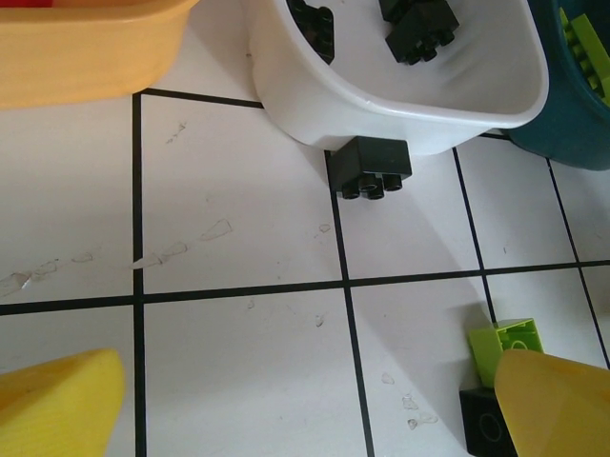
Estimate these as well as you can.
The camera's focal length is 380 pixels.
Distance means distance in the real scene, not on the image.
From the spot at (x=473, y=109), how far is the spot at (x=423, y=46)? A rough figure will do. ~5 cm
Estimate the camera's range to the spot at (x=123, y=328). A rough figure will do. ~15 cm
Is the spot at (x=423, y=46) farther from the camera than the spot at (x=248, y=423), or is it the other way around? The spot at (x=423, y=46)
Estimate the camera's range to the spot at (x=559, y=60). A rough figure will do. ~22 cm
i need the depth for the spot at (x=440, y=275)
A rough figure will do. ~22 cm
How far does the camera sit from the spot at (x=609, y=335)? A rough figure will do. ~27 cm
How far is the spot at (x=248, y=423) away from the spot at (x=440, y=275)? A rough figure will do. ~13 cm
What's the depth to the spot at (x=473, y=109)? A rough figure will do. ~24 cm
